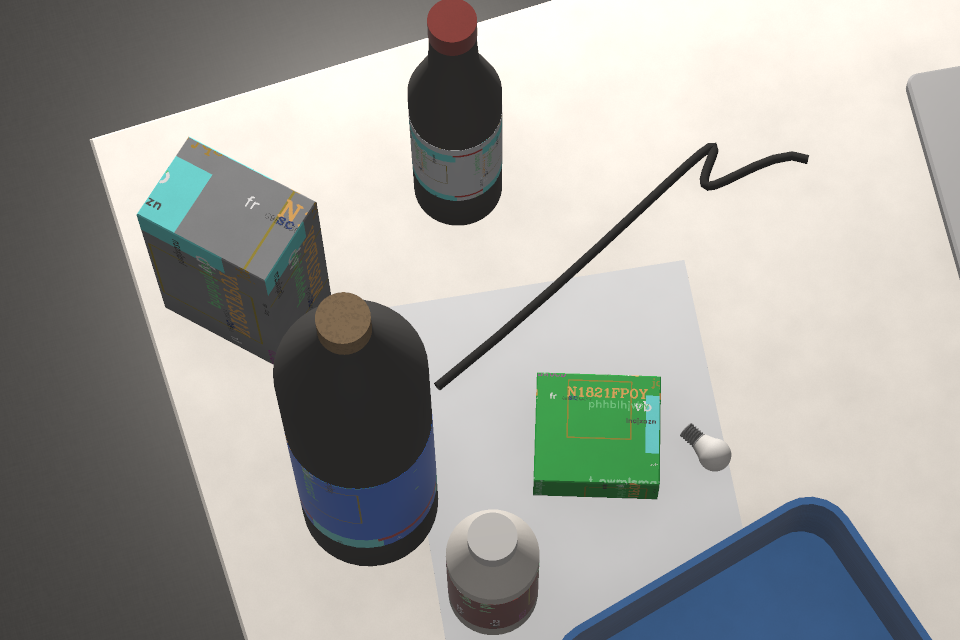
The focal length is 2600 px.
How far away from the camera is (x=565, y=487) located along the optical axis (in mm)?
1665

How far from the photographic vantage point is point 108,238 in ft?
9.08

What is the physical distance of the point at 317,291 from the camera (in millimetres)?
1701

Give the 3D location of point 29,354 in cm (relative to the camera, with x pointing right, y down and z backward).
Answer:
(-47.0, 3.6, -271.7)

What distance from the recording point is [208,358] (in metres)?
1.72

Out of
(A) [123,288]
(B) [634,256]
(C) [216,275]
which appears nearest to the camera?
(C) [216,275]

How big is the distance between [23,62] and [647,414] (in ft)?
4.48

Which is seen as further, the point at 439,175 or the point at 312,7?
the point at 312,7

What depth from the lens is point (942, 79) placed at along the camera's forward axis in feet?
5.85

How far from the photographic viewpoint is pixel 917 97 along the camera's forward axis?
1778 millimetres

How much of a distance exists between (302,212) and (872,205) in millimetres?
409

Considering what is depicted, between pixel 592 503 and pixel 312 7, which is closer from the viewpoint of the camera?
pixel 592 503

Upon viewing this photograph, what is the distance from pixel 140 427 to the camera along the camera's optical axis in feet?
8.81

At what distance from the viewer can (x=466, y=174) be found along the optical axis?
168.5cm

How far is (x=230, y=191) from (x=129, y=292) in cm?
116.1

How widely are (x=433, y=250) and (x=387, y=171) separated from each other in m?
0.07

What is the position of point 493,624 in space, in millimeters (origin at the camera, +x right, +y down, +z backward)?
(8, 190, -1624)
